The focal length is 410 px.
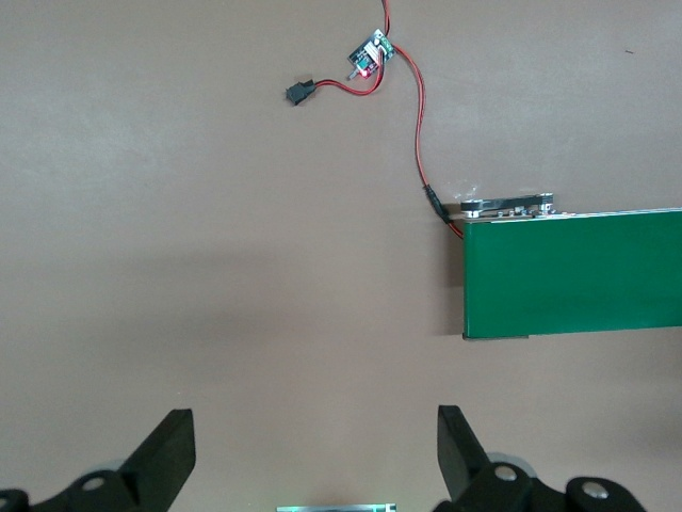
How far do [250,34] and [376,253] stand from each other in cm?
32.6

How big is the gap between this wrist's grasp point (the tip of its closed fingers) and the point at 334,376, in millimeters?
465

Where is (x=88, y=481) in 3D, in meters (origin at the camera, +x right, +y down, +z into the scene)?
(-0.064, 0.055, 0.103)

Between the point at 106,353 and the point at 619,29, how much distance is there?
82.7cm

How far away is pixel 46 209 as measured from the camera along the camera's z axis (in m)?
0.568

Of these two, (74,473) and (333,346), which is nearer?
(333,346)

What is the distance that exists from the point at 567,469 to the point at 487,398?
7.17 inches

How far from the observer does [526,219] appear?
1.634 ft

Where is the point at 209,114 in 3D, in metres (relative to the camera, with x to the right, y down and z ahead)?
(-0.177, -0.192, 0.540)

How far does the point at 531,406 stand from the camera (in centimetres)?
62.2

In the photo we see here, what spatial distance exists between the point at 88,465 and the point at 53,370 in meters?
0.166

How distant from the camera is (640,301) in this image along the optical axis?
1.675 feet

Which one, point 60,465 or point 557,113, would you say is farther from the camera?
point 60,465

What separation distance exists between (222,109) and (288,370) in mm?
378

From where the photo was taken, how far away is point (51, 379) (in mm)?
621

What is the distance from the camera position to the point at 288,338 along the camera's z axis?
23.79 inches

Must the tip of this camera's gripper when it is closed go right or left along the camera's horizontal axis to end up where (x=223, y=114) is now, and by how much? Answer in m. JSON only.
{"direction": "left", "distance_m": 0.149}

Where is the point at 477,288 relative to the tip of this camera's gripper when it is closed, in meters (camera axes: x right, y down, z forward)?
(0.177, -0.027, 0.351)

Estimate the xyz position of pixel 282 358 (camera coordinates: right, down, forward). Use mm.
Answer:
(-91, 145, 611)

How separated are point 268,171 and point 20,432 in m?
0.565

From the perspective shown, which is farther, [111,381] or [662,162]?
[111,381]

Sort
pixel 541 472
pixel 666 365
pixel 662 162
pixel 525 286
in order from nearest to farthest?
pixel 525 286, pixel 662 162, pixel 666 365, pixel 541 472

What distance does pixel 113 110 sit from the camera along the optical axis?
54.0 cm

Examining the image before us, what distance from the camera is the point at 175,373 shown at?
2.026ft

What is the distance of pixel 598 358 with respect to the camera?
0.605 metres

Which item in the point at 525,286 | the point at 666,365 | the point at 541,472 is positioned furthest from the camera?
the point at 541,472

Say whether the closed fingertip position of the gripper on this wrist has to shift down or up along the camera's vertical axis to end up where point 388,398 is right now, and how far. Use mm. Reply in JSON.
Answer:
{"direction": "down", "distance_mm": 146}
